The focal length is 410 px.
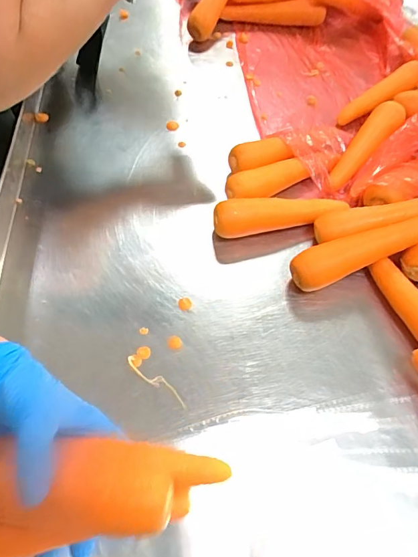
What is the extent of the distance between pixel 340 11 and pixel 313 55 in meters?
0.123

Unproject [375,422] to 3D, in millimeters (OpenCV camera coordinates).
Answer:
(145, 125, 358)

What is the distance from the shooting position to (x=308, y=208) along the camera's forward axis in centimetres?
47.7

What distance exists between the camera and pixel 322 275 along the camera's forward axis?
0.429m

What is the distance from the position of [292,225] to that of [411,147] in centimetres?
19.6

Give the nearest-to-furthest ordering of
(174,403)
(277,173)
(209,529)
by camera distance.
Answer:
(209,529)
(174,403)
(277,173)

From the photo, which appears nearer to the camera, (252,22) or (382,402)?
(382,402)

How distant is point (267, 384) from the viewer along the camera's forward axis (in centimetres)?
39.7

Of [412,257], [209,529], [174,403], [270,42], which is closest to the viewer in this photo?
[209,529]

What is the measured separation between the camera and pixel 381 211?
457mm

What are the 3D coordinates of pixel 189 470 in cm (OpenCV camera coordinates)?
(-1.3, 12.9, 28.0)

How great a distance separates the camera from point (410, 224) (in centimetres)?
43.7

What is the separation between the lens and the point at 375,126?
0.548 metres

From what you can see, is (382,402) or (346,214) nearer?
(382,402)

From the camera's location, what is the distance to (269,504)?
0.343 metres

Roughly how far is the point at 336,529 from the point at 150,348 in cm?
22.3

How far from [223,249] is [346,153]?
0.216m

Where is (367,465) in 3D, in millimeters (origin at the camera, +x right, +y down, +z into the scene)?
(134, 158, 350)

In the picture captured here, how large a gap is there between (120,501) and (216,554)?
131 mm

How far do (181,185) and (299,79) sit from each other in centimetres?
28.5

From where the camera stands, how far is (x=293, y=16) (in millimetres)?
727

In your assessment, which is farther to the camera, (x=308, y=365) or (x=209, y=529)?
(x=308, y=365)

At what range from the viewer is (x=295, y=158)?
522mm
